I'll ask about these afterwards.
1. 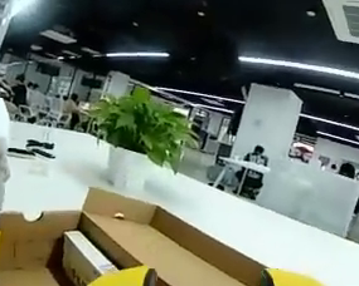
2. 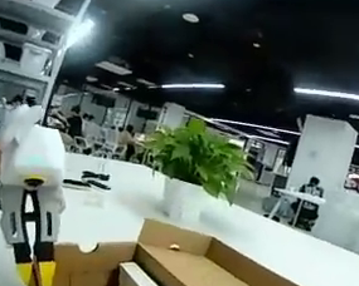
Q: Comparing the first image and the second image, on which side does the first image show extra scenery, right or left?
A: Right
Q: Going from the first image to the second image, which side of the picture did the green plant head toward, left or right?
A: Right
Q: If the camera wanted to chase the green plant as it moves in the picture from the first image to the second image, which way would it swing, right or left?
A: Right
